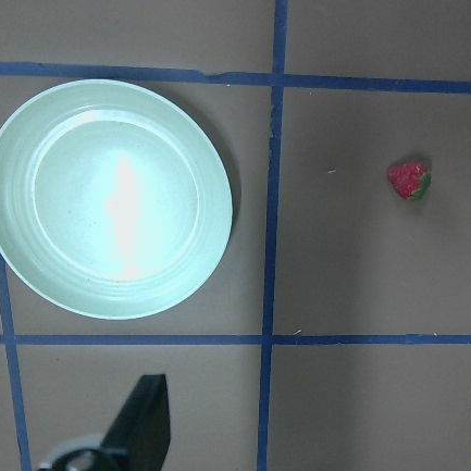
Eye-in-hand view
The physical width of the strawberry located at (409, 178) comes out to 1.3 inches.
